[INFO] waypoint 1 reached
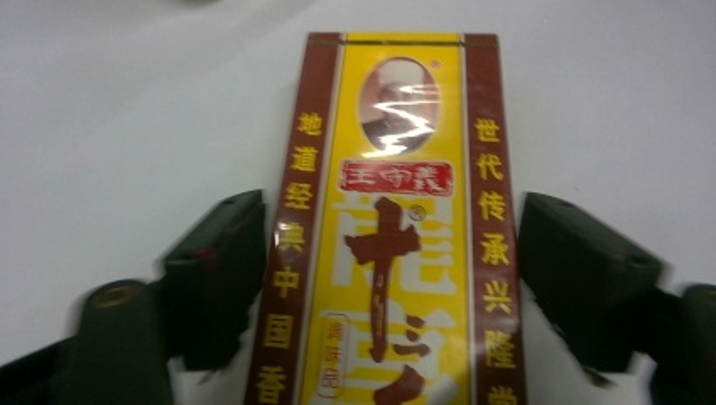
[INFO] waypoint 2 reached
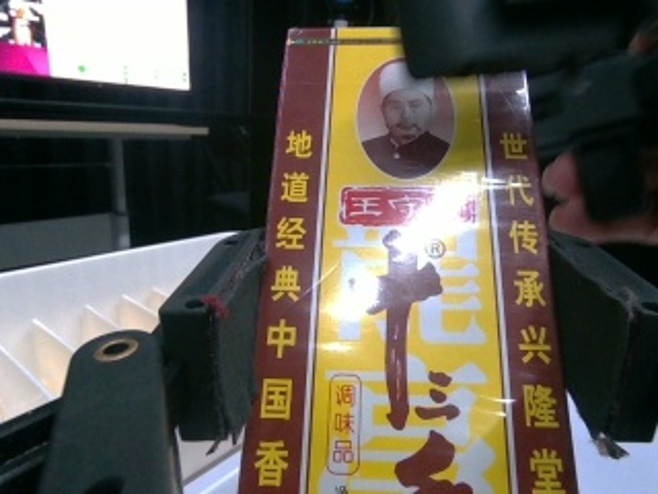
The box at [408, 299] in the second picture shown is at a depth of 8.1 cm.
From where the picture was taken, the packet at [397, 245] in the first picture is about 8.6 cm away.
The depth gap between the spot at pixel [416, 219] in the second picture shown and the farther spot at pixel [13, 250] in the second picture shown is 154.1 cm.
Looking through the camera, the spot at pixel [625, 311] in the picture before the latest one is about 6.2 cm away.
